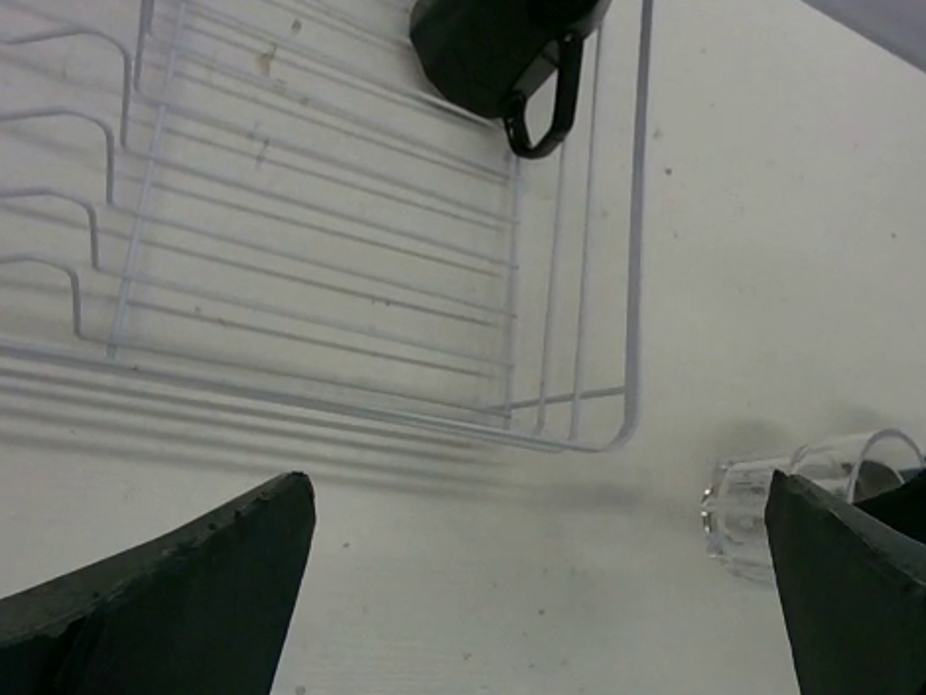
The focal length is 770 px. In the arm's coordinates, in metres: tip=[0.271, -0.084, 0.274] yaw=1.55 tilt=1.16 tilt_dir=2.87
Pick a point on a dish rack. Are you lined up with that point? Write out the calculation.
Dish rack: at (211, 188)
Spot straight below the gripper: (274, 574)
Error right in the picture ≈ -0.050 m
Error up in the picture ≈ 0.187 m
Picture right, in the arm's axes = (cos(yaw), sin(yaw)) = (cos(1.55), sin(1.55)) = (0.021, 1.000)
Picture up, in the arm's axes = (-sin(yaw), cos(yaw)) = (-1.000, 0.021)
Move = error right × picture right + error up × picture up = -0.050 × (0.021, 1.000) + 0.187 × (-1.000, 0.021) = (-0.188, -0.046) m
New position = tip + move = (0.271, -0.084) + (-0.188, -0.046) = (0.083, -0.130) m
Distance to move = √((-0.188)² + (-0.046)²) = 0.194 m
Lined up (within 0.02 m)? 0.194 ≥ 0.02, so no
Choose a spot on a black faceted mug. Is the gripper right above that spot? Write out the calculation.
Black faceted mug: at (505, 20)
Spot straight below the gripper: (274, 574)
Error right in the picture ≈ 0.067 m
Error up in the picture ≈ 0.273 m
Picture right, in the arm's axes = (cos(yaw), sin(yaw)) = (cos(1.55), sin(1.55)) = (0.021, 1.000)
Picture up, in the arm's axes = (-sin(yaw), cos(yaw)) = (-1.000, 0.021)
Move = error right × picture right + error up × picture up = 0.067 × (0.021, 1.000) + 0.273 × (-1.000, 0.021) = (-0.272, 0.073) m
New position = tip + move = (0.271, -0.084) + (-0.272, 0.073) = (-0.001, -0.011) m
Distance to move = √((-0.272)² + 0.073²) = 0.282 m
Lined up (within 0.02 m)? 0.282 ≥ 0.02, so no
